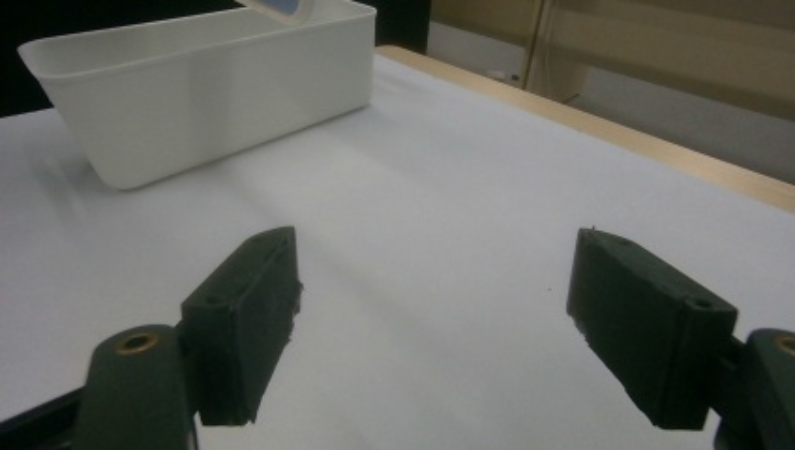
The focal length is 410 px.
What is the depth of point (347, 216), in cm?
29.9
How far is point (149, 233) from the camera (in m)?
0.28
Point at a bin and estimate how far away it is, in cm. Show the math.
Position in the image: (207, 85)
Opposite edges: (63, 118), (372, 59)
Span in pixels = √((372 - 63)² + (118 - 59)²) = 315 px
Real span ≈ 25.6 cm
Depth = focal length × real span / span in pixels = 410 × 25.6 / 315 = 33.3 cm
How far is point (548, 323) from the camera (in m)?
0.23
